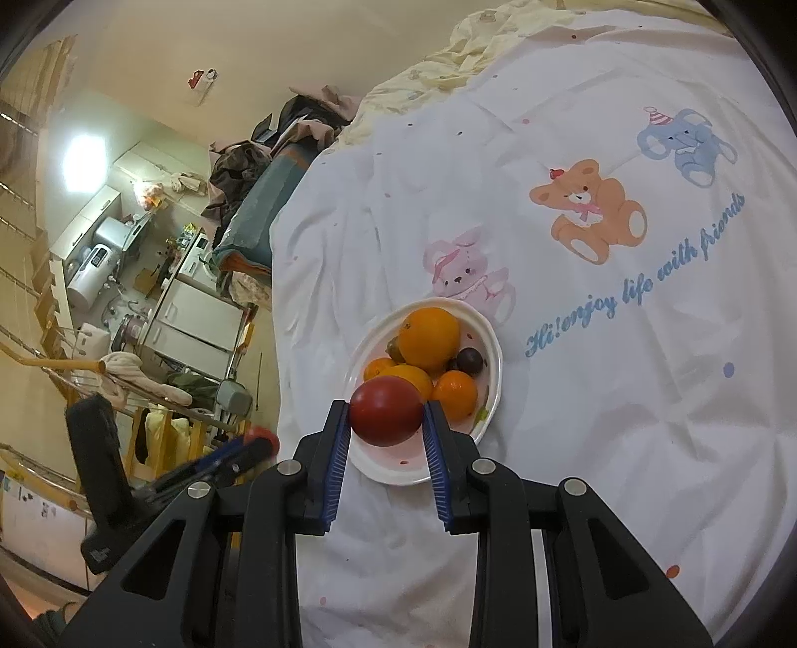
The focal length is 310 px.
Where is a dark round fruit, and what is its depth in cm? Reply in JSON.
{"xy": [386, 408], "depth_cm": 11.4}
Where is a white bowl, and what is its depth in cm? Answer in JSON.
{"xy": [399, 464], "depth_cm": 27.8}
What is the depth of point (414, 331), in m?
0.290
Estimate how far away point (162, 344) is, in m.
1.970
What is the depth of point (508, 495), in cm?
6.6
